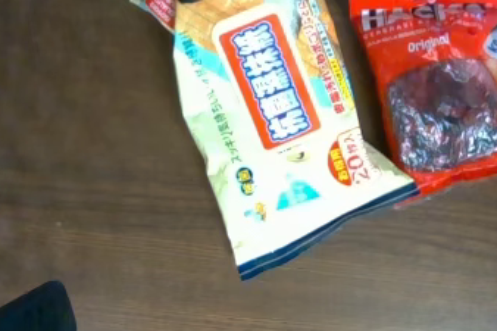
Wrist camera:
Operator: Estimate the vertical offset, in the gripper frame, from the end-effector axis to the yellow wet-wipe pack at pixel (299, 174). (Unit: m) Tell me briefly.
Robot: Move the gripper 0.10 meters down.
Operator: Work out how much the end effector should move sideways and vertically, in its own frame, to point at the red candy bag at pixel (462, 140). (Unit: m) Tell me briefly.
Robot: The gripper should go 0.10 meters right and 0.07 meters down.
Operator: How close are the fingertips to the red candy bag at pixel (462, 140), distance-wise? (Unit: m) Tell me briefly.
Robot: My estimate: 0.26 meters.
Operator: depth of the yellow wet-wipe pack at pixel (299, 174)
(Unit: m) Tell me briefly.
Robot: Maybe 0.33 meters.
